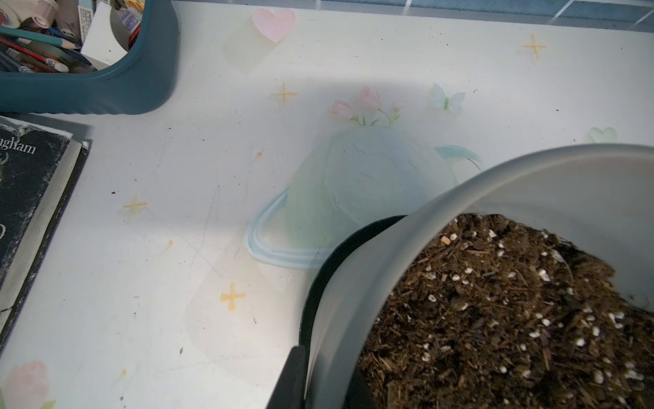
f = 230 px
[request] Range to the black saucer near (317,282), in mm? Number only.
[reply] 225
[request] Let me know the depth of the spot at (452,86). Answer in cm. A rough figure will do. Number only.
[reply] 28
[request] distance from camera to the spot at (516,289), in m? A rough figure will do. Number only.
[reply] 0.15
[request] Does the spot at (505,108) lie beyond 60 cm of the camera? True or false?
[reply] false
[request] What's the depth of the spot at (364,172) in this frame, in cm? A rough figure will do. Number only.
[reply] 26
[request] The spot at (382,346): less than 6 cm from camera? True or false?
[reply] false
